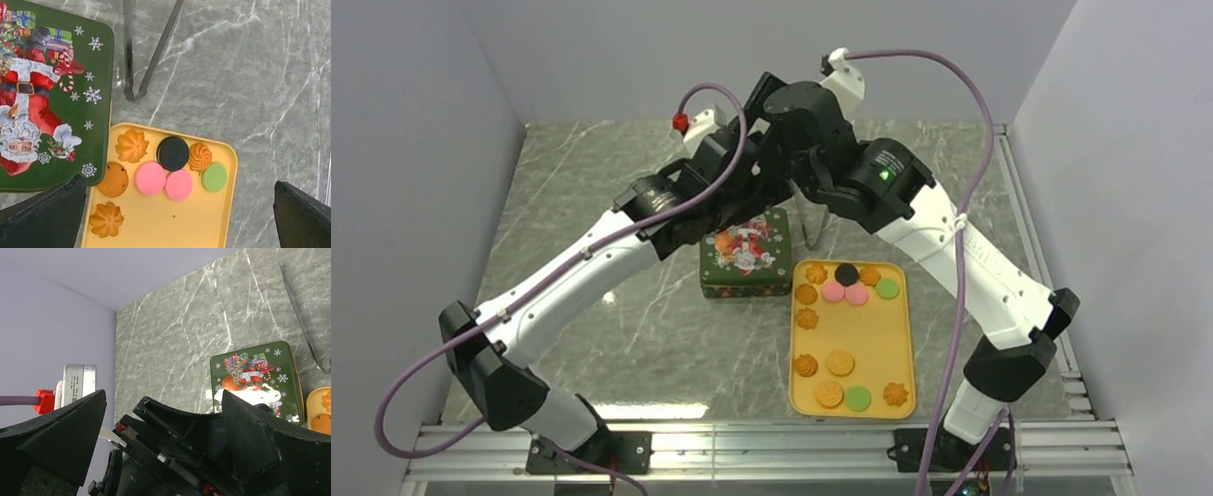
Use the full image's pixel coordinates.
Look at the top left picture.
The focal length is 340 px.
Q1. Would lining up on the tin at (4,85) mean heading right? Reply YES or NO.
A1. NO

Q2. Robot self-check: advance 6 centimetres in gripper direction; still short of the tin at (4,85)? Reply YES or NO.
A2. YES

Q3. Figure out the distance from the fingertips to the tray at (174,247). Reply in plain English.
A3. The tray at (174,247) lies roughly 34.9 centimetres from the fingertips.

